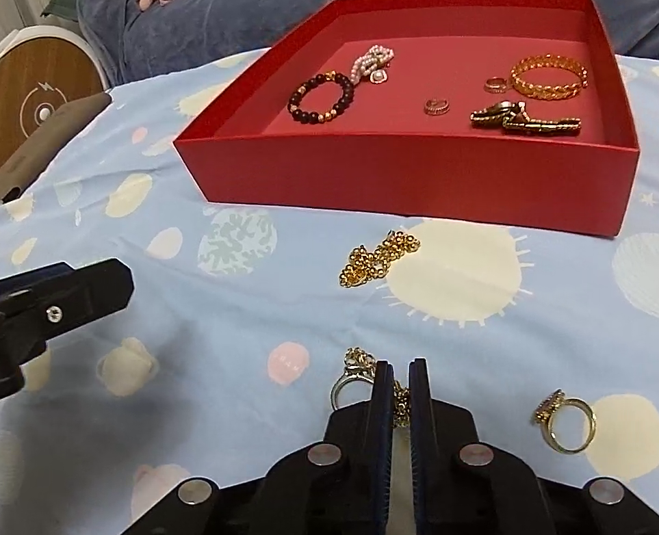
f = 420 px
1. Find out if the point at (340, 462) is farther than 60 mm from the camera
yes
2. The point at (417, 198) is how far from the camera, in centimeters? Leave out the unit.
19.1
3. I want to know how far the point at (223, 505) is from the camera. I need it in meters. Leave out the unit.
0.072
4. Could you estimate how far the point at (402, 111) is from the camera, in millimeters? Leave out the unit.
269
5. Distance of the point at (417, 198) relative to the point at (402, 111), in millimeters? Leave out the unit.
107
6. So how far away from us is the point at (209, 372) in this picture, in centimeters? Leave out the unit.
18.2
